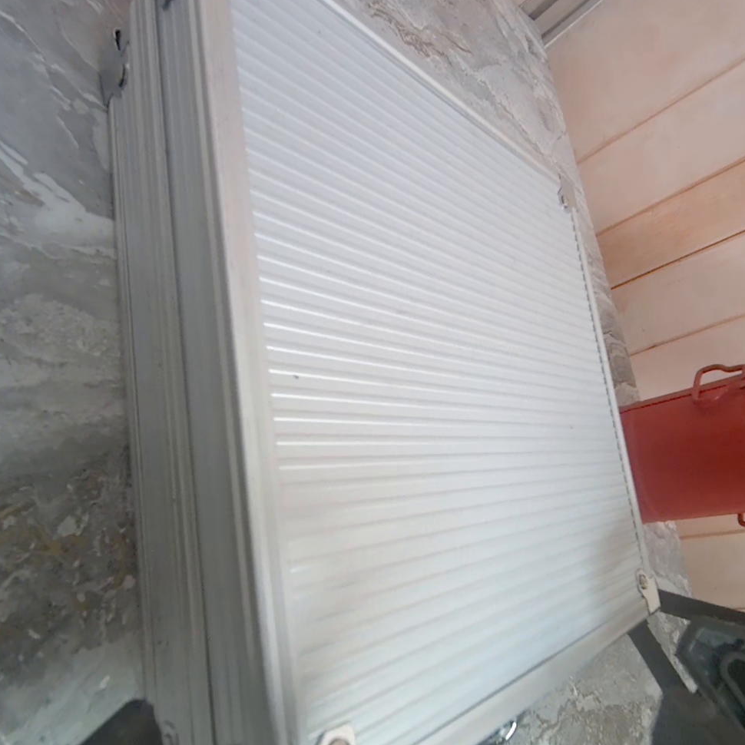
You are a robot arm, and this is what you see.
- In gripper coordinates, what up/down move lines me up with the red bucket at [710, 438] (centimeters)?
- Down: 7.4 cm.
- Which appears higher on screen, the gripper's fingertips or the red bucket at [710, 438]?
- The red bucket at [710, 438].
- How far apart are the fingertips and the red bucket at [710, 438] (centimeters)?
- ~32.2 cm.
